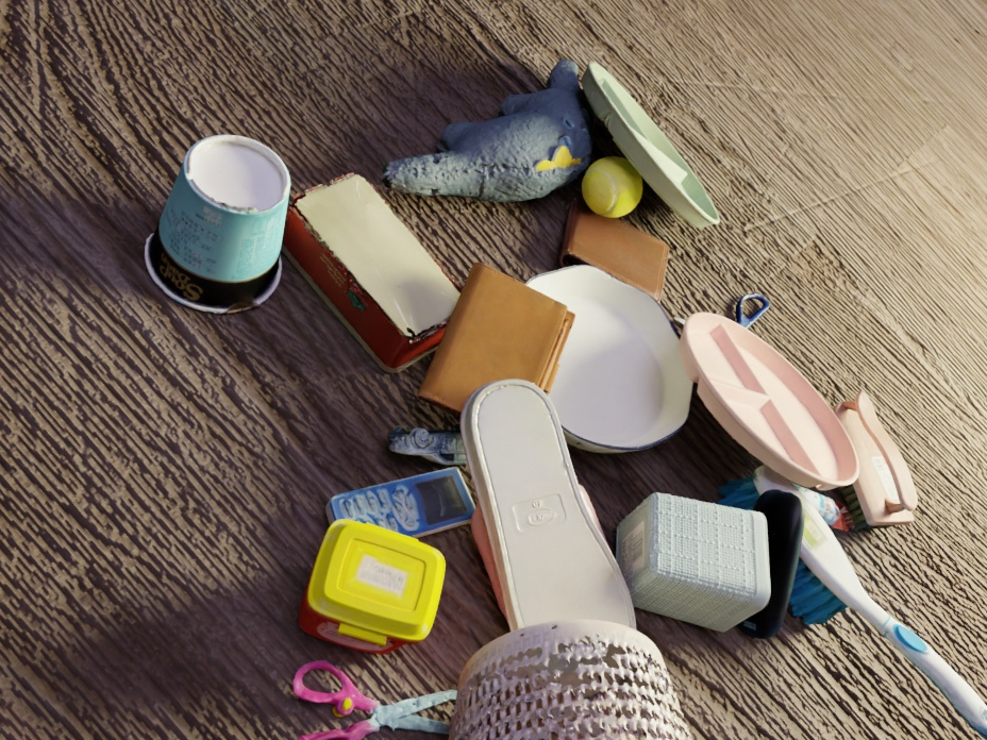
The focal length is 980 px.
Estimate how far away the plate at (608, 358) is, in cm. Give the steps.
Edge pixels: (595, 266), (633, 451)
True size ≈ 18.4 cm
Size in the image = sqrt((633 - 595)^2 + (451 - 266)^2) = 189 px
Depth = focal length * true size / size in the image = 980 * 18.4 / 189 = 95.4 cm
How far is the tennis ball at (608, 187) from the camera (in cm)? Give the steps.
Edge pixels: (581, 187), (643, 187)
True size ≈ 6.7 cm
Size in the image = 643 - 581 = 62 px
Depth = focal length * true size / size in the image = 980 * 6.7 / 62 = 105.9 cm
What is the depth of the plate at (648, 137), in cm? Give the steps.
Edge pixels: (588, 64), (714, 225)
True size ≈ 23.0 cm
Size in the image = sqrt((714 - 588)^2 + (225 - 64)^2) = 204 px
Depth = focal length * true size / size in the image = 980 * 23.0 / 204 = 110.5 cm
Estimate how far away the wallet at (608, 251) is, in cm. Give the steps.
Edge pixels: (565, 229), (666, 270)
True size ≈ 11.8 cm
Size in the image = sqrt((666 - 565)^2 + (270 - 229)^2) = 109 px
Depth = focal length * true size / size in the image = 980 * 11.8 / 109 = 106.1 cm
